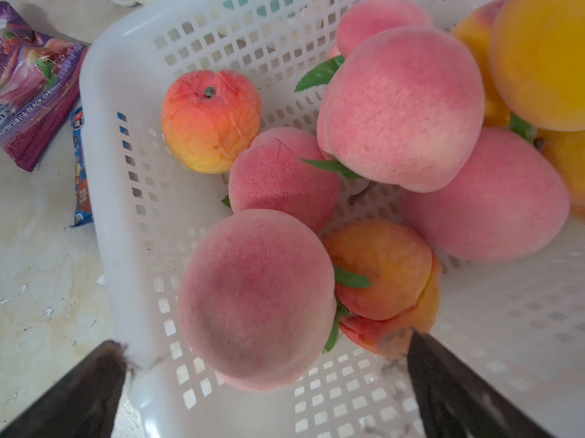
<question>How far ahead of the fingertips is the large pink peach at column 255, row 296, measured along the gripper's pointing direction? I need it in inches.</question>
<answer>1.1 inches</answer>
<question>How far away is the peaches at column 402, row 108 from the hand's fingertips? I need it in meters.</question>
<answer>0.107 meters</answer>
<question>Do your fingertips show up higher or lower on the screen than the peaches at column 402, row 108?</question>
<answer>Lower</answer>
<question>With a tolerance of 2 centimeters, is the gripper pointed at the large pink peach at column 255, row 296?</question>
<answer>Yes</answer>
